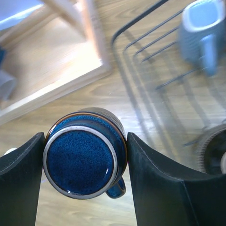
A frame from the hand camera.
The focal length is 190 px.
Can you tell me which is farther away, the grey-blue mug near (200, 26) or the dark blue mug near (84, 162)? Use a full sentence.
When the grey-blue mug near (200, 26) and the dark blue mug near (84, 162) are compared by camera distance, the farther is the grey-blue mug.

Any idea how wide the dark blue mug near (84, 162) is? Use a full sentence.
For the dark blue mug near (84, 162), the width is 5.7 cm.

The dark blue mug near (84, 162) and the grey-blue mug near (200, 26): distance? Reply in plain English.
Straight-line distance, the dark blue mug near (84, 162) to the grey-blue mug near (200, 26): 22.8 cm.

